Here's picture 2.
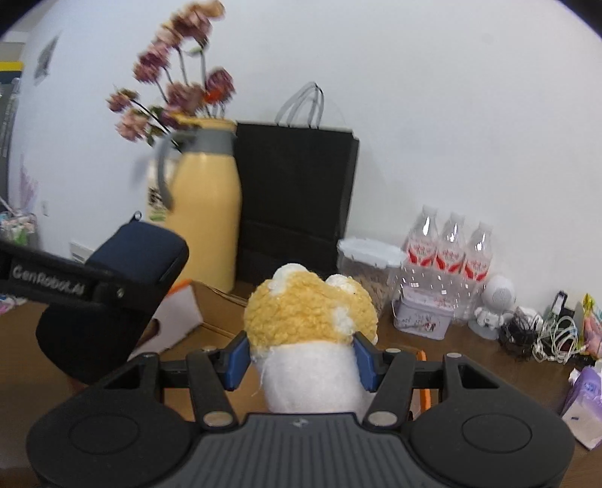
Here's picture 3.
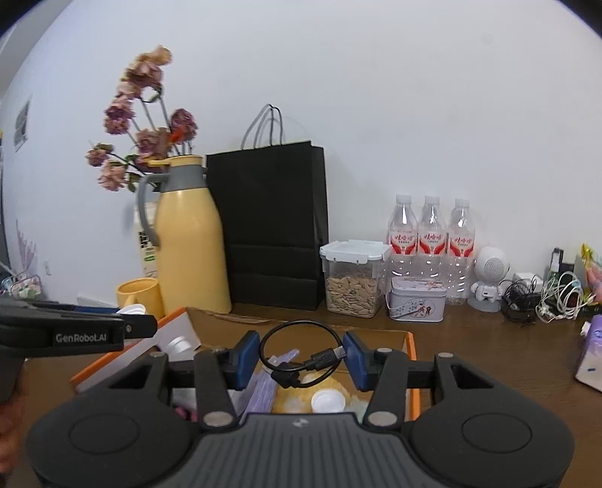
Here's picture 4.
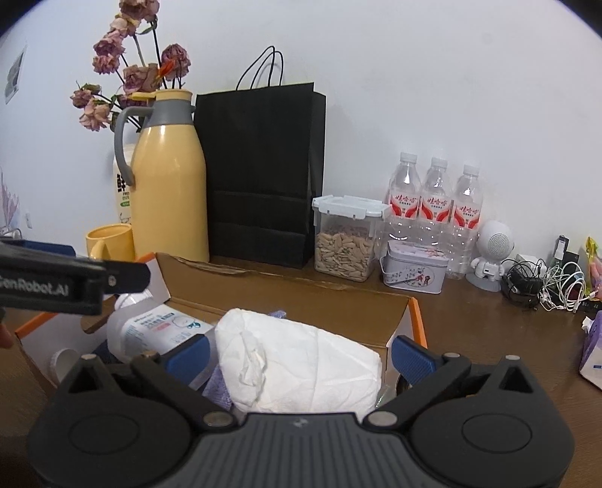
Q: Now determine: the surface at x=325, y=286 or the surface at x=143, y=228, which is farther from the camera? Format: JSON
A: {"answer": "surface at x=143, y=228"}
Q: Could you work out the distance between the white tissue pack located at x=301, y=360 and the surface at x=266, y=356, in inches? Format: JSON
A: {"answer_in": 0.8}
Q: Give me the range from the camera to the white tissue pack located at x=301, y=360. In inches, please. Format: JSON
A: {"answer_in": 6.5}
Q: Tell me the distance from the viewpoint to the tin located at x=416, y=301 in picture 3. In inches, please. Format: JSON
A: {"answer_in": 18.5}
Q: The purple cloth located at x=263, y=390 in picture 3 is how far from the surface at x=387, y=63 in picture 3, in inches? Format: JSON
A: {"answer_in": 25.5}
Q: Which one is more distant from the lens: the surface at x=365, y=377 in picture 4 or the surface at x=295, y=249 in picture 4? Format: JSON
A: {"answer": "surface at x=295, y=249 in picture 4"}
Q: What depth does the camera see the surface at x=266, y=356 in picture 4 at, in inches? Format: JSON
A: {"answer_in": 6.4}
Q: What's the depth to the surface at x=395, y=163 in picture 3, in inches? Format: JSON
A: {"answer_in": 21.1}
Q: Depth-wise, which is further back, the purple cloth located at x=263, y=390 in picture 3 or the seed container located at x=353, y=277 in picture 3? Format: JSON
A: {"answer": "seed container"}
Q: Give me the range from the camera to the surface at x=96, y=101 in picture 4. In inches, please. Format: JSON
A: {"answer_in": 14.8}
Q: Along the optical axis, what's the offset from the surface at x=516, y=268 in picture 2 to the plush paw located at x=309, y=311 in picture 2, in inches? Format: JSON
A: {"answer_in": -14.4}
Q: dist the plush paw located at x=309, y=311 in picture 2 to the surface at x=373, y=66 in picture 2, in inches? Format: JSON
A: {"answer_in": 23.3}
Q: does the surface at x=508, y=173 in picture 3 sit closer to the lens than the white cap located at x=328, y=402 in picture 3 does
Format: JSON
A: {"answer": false}
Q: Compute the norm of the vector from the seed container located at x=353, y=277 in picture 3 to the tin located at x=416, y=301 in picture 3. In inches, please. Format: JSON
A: {"answer_in": 4.8}
